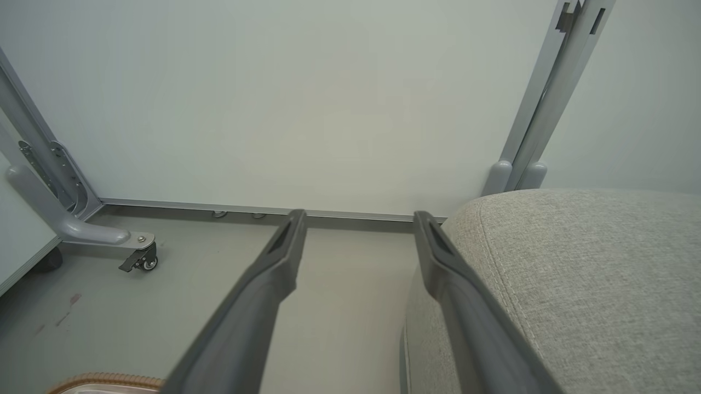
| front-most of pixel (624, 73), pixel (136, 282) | pixel (624, 73) |
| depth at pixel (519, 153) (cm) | 51.3 |
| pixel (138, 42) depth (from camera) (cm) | 43.1 |
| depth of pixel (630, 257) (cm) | 18.8 |
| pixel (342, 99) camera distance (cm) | 47.2 |
